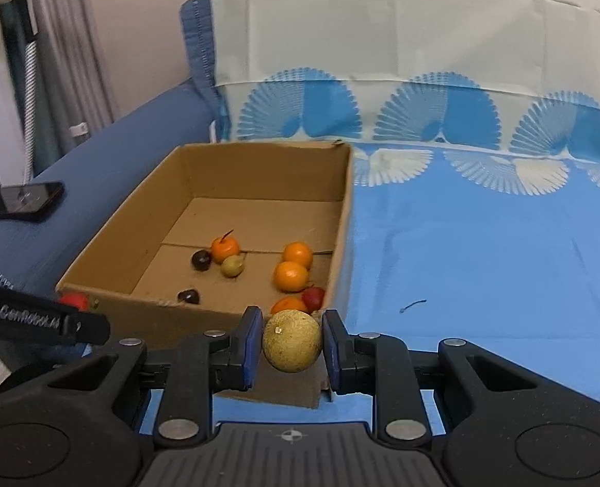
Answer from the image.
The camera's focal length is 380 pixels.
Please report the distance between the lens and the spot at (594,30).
~548 mm

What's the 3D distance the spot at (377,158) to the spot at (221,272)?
~419 mm

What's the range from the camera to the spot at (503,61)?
~647 mm

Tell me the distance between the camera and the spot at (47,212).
~423 mm

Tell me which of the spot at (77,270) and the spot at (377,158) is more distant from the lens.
the spot at (377,158)

